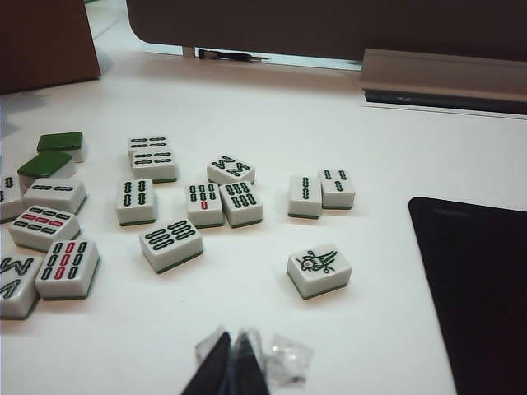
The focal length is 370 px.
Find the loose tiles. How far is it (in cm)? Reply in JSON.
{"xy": [171, 244], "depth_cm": 30.7}
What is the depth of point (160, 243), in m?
0.308
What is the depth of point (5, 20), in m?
0.500
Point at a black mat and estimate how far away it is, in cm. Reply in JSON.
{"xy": [485, 280], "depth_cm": 32.6}
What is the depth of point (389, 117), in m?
0.574
